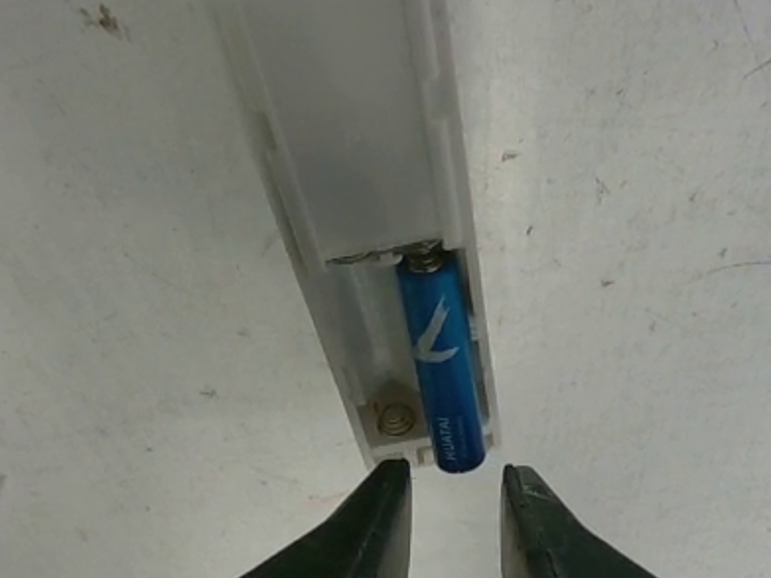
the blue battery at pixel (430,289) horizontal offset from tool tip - 0.3 cm to the left
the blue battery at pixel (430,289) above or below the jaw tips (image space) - above
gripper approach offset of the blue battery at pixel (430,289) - 0.9 cm
